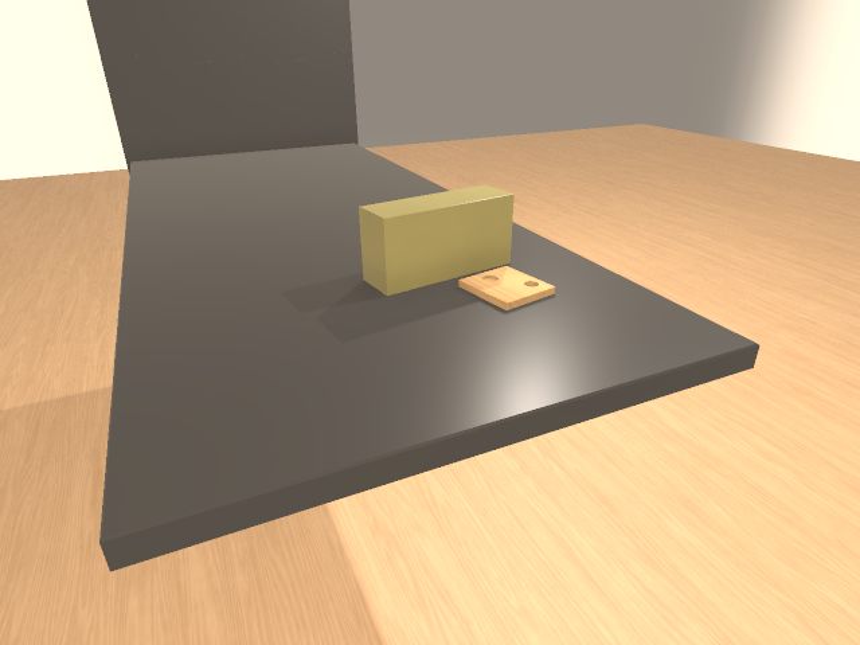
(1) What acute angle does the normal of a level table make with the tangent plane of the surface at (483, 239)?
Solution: About 0 deg
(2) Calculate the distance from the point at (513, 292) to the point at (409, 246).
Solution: About 13.4 centimetres
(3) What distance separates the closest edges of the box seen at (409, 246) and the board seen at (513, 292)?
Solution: About 2.1 centimetres
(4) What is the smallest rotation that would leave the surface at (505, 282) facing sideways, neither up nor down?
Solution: About 90 deg
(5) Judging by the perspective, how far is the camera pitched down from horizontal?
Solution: About 27 deg
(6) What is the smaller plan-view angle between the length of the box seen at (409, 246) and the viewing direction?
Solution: About 57 deg
